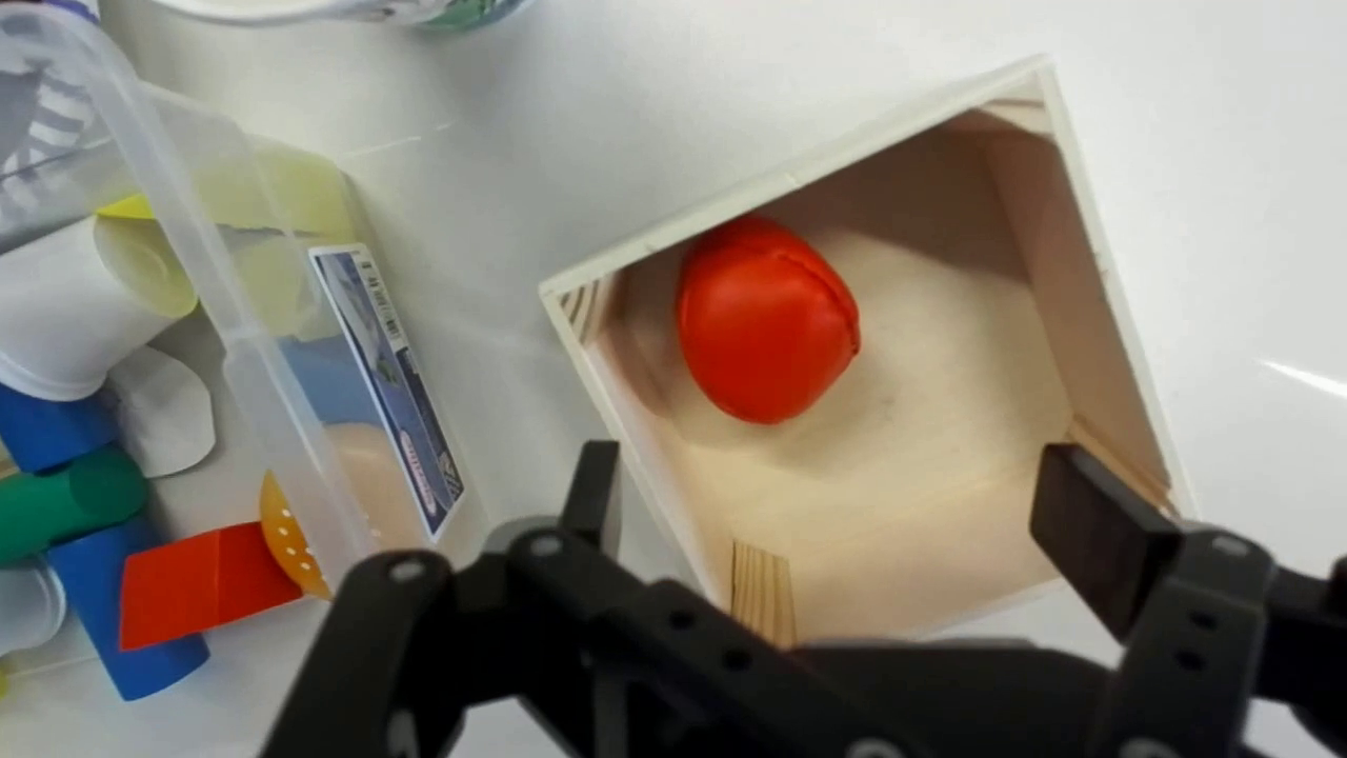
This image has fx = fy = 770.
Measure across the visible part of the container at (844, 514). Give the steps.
True span ≈ 12.8 cm
Edge pixels: (648, 504), (1111, 279)
Apparent span = √((1111 − 648)² + (504 − 279)²) = 515 px
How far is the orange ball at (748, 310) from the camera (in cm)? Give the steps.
True span ≈ 5.4 cm
Edge pixels: (690, 252), (826, 389)
Apparent span = √((826 − 690)² + (389 − 252)²) = 193 px
Distance from the camera = focal length × true span / apparent span = 770 × 5.4 / 193 = 21.5 cm
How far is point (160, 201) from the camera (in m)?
0.148
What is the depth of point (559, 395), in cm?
26.7
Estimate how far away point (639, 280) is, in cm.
25.3
